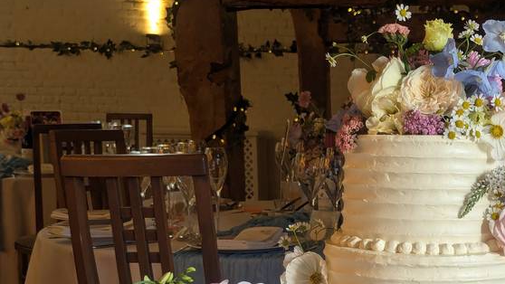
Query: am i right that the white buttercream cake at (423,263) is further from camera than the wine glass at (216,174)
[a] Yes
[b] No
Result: b
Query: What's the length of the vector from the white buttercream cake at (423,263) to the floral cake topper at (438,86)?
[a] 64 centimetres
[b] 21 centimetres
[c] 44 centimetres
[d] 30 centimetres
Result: b
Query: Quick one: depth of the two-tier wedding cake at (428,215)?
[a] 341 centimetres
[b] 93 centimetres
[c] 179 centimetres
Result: c
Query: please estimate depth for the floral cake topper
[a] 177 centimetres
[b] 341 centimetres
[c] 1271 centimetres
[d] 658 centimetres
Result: a
